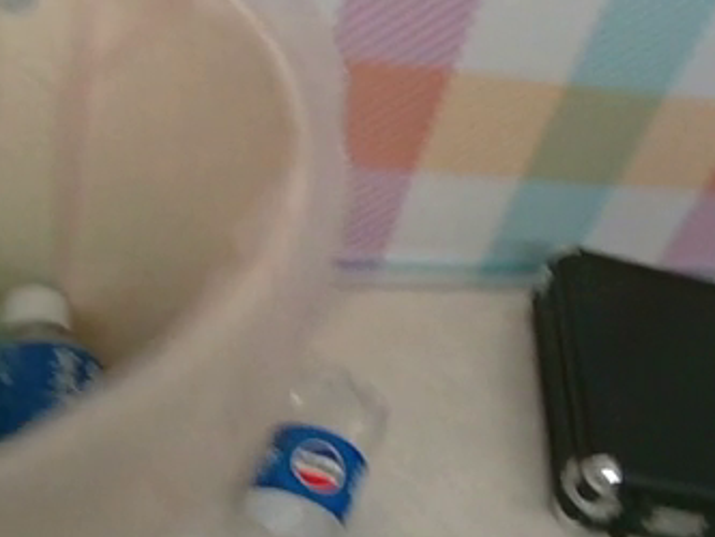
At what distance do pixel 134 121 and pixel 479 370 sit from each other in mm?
346

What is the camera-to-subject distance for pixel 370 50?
532 millimetres

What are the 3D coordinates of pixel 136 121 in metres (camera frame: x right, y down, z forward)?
(-0.086, -0.058, 0.332)

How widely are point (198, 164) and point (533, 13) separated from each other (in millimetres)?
309

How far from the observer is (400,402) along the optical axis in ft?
1.85

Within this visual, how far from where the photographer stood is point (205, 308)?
0.18m

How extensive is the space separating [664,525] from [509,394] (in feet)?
0.45

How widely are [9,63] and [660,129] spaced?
47.6cm

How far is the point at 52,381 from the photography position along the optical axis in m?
0.35

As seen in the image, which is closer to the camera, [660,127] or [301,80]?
[301,80]

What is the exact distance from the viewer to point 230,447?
0.668 feet

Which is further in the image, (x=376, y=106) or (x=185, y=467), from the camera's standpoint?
(x=376, y=106)

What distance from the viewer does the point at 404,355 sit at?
593mm

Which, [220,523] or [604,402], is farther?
[604,402]

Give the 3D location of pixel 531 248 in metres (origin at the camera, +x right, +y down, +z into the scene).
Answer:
(0.146, -0.017, 0.704)

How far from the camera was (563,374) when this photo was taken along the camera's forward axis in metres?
0.56

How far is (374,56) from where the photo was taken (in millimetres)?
537

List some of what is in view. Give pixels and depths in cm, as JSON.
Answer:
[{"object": "blue label", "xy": [39, 381], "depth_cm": 35.2}]
